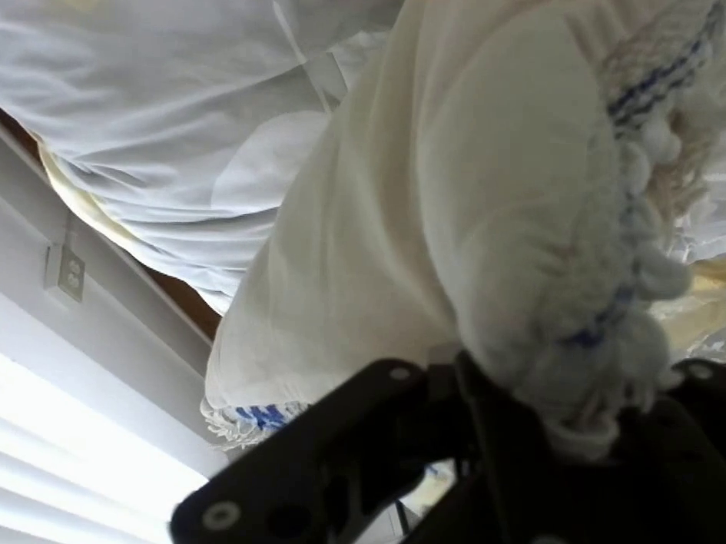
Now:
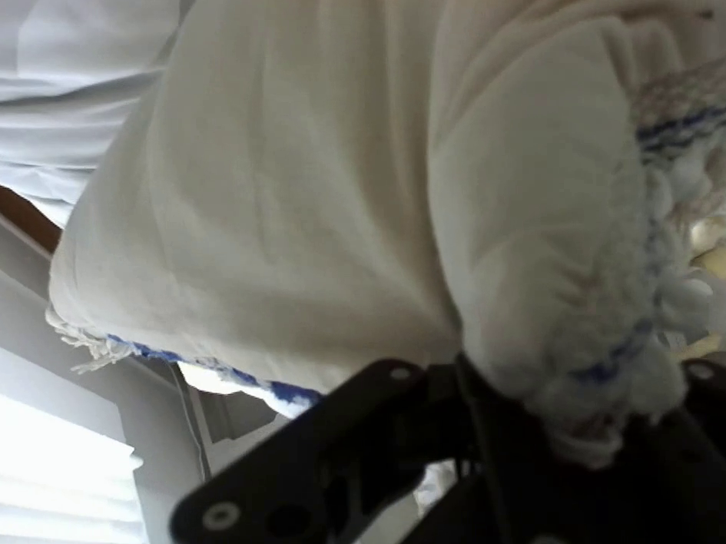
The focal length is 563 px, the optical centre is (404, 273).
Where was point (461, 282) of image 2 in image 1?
moved
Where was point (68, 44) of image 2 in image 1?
[247, 187]
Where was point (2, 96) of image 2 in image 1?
[194, 219]
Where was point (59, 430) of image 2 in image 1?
[185, 476]
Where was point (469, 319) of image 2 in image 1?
moved
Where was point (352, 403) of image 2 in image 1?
on the gripper
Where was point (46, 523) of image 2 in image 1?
out of view
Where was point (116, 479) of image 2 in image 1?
hidden
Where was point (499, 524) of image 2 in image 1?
on the gripper
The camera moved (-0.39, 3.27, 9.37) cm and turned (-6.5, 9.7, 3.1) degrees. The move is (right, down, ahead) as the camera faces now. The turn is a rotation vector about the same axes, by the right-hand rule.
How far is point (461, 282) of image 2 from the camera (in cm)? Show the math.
In image 1: it moved, so can't triangulate
Estimated depth ≈ 11.1 cm
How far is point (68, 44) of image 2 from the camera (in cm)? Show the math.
In image 1: (247, 187)
Lens distortion: small
With the camera's turn undone = (247, 187) rotated by (6.5, -9.7, -3.1) degrees = (126, 124)
Parallax in y = 124 − 44 = 80 px
Pixels from centre = 124 − 273 = -149 px
Depth = (focal length × move down − pixels from centre × move ahead) ÷ parallax = (563 × 3.27 − (-149) × 9.37) ÷ 80 = (1841.01 − (-1396.13)) ÷ 80 = 3237.14 ÷ 80 = 40.5 cm
